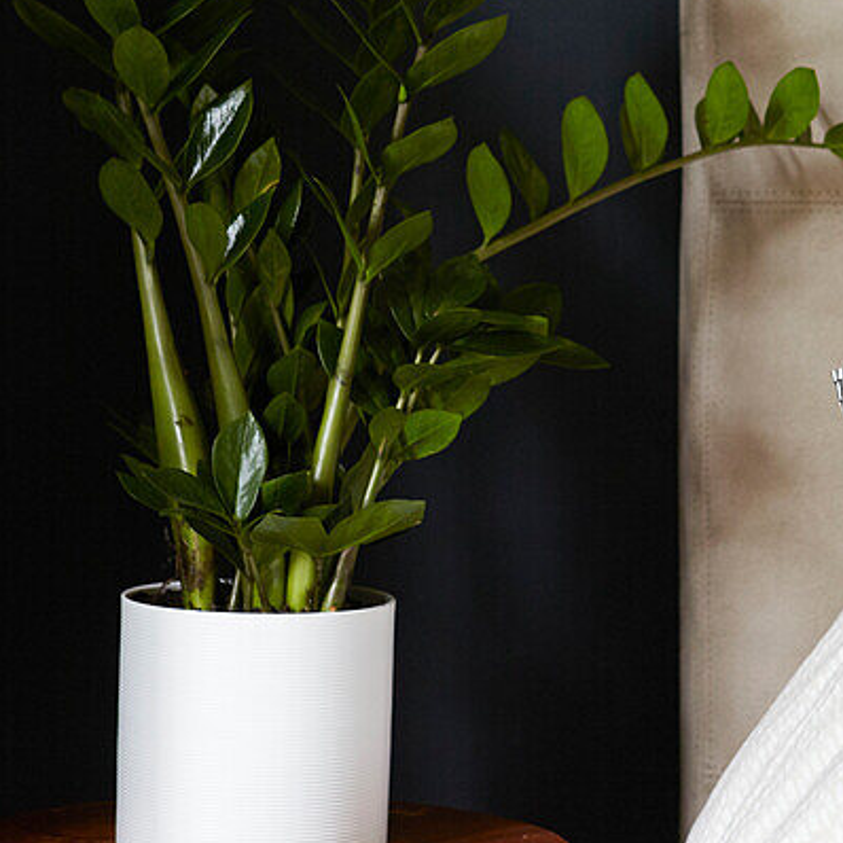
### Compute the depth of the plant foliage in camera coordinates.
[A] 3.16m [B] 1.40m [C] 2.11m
C

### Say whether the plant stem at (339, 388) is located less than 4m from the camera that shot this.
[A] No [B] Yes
B

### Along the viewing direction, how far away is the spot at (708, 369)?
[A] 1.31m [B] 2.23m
B

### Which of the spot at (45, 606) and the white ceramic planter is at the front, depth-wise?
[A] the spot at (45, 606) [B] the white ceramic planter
B

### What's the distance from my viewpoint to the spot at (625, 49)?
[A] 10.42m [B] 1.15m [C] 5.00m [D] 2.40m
D

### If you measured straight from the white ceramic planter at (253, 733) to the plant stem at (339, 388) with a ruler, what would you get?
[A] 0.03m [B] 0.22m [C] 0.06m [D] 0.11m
B

